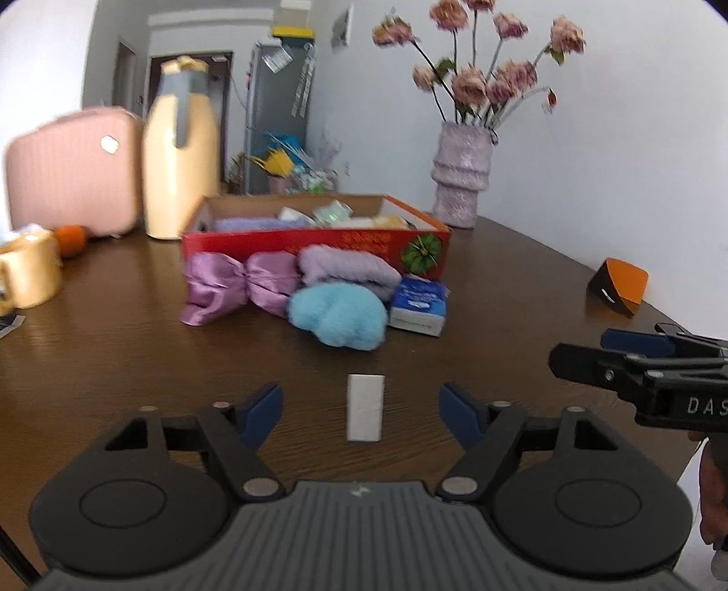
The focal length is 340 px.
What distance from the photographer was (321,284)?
330mm

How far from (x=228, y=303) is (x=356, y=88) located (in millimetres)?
1958

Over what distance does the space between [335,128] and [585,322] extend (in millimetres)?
2192

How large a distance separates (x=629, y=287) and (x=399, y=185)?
1.14 meters

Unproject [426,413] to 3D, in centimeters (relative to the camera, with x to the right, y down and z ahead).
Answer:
(4.5, 7.8, 23.1)

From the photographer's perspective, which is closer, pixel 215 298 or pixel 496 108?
pixel 215 298

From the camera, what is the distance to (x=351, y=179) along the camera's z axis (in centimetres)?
194.0

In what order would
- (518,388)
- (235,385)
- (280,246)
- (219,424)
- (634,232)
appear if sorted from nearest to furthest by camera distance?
(219,424) < (235,385) < (518,388) < (280,246) < (634,232)

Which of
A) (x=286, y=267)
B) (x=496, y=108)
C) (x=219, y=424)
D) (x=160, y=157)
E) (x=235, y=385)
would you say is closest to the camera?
(x=219, y=424)

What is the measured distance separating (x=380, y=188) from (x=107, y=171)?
1324mm

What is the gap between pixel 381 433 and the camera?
0.21 meters

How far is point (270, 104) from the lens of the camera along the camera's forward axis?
2.59 metres

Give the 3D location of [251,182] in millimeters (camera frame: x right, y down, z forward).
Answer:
(-1018, -1122, 2876)

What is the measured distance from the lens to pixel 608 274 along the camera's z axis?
18.43 inches

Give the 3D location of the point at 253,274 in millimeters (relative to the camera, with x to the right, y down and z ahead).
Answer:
(-100, -28, 303)

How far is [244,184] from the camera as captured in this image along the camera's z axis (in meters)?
2.99

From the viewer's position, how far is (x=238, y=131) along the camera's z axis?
391.7 centimetres

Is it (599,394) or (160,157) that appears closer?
(599,394)

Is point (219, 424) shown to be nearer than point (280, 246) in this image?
Yes

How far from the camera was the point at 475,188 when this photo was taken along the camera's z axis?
694mm

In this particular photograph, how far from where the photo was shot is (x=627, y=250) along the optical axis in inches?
20.99

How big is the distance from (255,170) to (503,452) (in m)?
3.18

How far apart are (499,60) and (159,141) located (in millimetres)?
907
